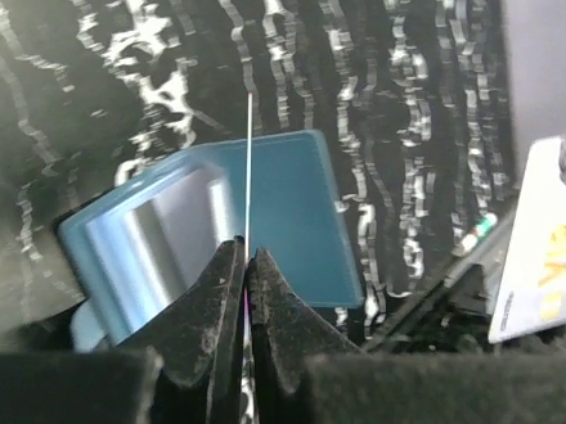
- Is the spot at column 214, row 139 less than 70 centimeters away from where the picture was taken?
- Yes.
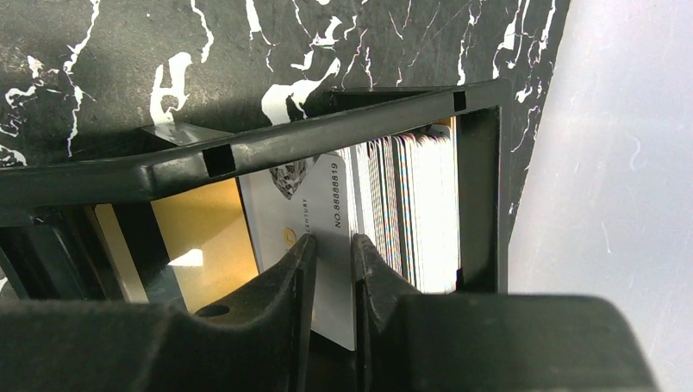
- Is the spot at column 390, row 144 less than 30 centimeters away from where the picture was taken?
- Yes.
